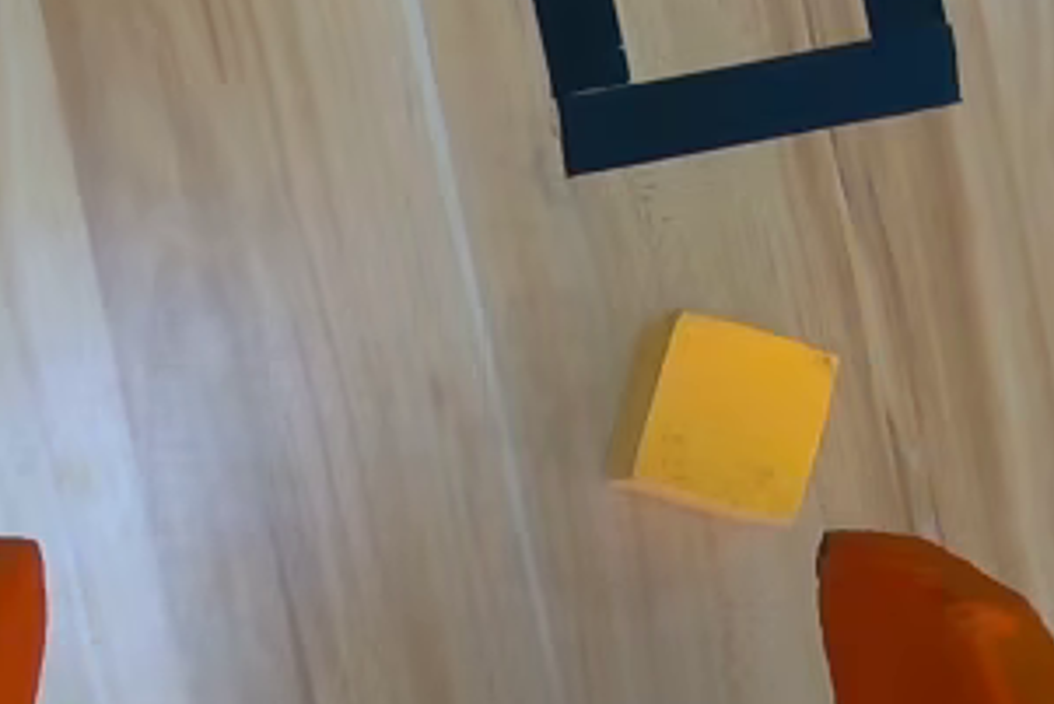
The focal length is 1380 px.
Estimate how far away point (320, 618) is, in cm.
34.4
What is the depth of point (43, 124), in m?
0.339
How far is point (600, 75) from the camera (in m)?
0.343
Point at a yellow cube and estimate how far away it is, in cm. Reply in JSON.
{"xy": [730, 415], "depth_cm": 30.7}
